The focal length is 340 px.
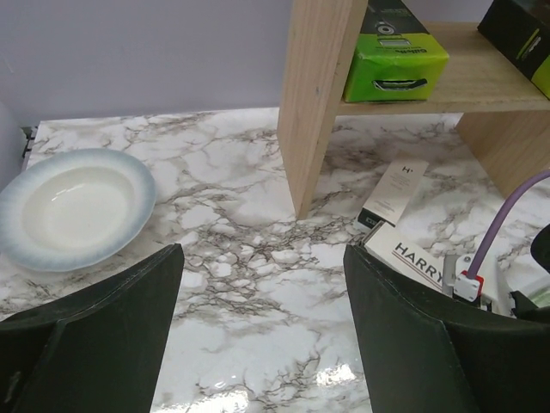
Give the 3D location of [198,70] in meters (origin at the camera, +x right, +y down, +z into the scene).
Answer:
(-0.141, -0.250, 0.598)

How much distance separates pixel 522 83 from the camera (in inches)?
16.71

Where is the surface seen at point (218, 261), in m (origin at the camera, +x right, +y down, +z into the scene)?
(-0.082, 0.072, 0.474)

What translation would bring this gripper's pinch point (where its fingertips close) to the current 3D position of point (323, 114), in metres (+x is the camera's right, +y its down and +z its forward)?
(0.057, -0.124, 0.219)

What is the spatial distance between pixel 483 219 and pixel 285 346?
1.317 feet

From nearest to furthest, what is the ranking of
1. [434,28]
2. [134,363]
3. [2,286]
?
[134,363]
[2,286]
[434,28]

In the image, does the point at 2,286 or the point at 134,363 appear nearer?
the point at 134,363

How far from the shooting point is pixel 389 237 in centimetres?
48.5

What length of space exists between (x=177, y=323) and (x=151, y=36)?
44.0 centimetres

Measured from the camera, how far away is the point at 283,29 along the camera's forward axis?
0.572m

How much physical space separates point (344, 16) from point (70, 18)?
42.6cm

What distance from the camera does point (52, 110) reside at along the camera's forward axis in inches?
23.55

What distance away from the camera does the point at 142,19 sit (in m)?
0.510

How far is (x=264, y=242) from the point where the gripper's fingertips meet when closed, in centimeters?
35.3

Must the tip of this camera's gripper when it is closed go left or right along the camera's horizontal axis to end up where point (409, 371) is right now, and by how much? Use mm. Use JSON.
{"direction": "right", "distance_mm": 38}

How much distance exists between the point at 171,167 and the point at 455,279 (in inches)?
17.83

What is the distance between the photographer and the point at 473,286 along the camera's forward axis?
289 millimetres

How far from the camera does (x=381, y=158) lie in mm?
631

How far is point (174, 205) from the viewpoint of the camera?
525 mm

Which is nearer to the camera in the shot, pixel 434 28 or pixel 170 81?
pixel 434 28

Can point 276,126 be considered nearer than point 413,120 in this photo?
Yes

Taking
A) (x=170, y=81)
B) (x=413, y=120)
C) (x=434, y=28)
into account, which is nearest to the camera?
(x=434, y=28)

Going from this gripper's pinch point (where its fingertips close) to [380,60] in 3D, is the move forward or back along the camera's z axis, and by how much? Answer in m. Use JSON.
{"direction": "forward", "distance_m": 0.176}

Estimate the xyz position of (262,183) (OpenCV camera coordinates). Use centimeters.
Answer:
(-2.5, -4.5, 56.7)

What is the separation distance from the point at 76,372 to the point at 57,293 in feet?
1.421

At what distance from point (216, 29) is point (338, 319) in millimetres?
486

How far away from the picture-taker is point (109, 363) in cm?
8.6
